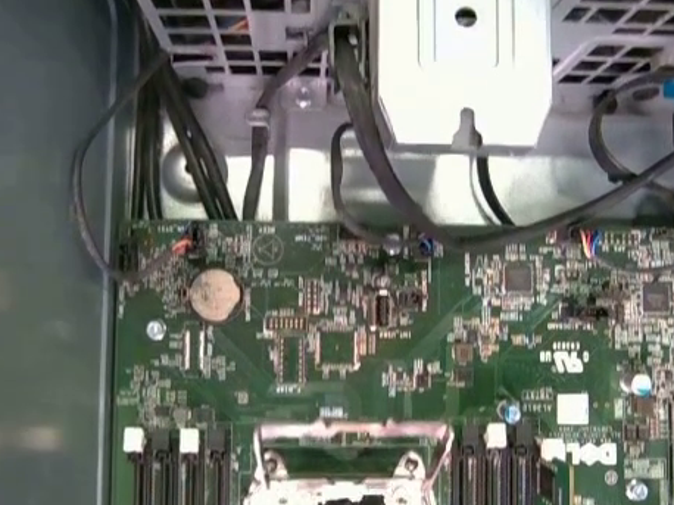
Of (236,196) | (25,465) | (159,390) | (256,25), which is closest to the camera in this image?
(25,465)

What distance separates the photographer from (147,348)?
229 millimetres

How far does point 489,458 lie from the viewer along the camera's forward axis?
0.227 metres

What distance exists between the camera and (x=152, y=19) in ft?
0.661

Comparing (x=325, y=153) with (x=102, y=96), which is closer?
(x=102, y=96)

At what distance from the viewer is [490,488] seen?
0.748 feet

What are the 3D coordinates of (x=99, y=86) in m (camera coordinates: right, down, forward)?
(-0.089, -0.062, 0.217)

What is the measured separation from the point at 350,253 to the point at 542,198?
89 millimetres

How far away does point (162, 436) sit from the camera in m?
0.208

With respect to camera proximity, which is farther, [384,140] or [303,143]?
[303,143]

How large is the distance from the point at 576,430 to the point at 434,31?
0.167 meters

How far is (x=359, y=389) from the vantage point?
0.232m

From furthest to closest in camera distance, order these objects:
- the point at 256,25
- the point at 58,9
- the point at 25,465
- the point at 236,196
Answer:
the point at 236,196, the point at 256,25, the point at 58,9, the point at 25,465

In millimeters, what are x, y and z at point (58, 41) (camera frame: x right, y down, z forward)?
(-88, -66, 184)

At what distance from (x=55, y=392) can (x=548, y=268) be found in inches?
7.49

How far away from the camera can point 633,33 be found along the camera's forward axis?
21.1cm

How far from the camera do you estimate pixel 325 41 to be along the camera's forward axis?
0.208 metres

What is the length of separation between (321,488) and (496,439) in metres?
0.068

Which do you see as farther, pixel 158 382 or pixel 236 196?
pixel 236 196

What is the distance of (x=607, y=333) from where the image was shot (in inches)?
9.48

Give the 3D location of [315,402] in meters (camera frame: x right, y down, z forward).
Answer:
(-0.009, 0.060, 0.231)

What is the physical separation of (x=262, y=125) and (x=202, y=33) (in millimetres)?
52

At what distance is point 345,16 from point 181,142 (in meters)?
0.092
